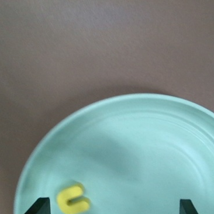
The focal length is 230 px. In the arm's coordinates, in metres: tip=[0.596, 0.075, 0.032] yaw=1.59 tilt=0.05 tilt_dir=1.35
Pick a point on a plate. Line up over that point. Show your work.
Plate: pixel (177, 139)
Where the gripper would land: (117, 186)
Gap right in the image ≈ 0.052 m
Gap up in the image ≈ 0.040 m
Image right, in the arm's axes = (cos(yaw), sin(yaw)) = (cos(1.59), sin(1.59)) = (-0.019, 1.000)
Image up, in the arm's axes = (-sin(yaw), cos(yaw)) = (-1.000, -0.019)
Move = gap right * image right + gap up * image up = 0.052 * (-0.019, 1.000) + 0.040 * (-1.000, -0.019) = (-0.041, 0.051) m
Goal = tip + move = (0.596, 0.075) + (-0.041, 0.051) = (0.555, 0.126) m
Length of the move = sqrt((-0.041)^2 + 0.051^2) = 0.065 m
Lined up already (within 0.02 m)? 0.065 >= 0.02, so no
